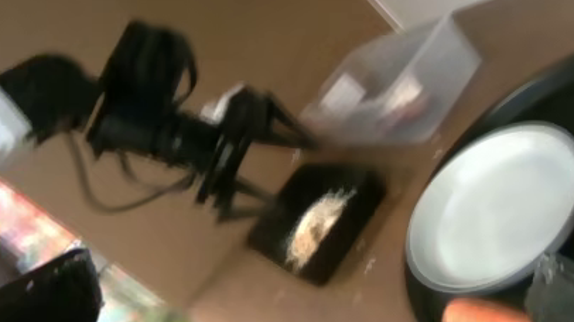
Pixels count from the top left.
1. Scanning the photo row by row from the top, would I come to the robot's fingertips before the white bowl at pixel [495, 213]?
No.
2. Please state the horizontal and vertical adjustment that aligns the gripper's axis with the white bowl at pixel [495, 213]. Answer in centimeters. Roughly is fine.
It's 17cm right and 20cm down.
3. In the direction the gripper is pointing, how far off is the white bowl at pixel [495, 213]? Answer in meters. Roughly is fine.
Approximately 0.28m.
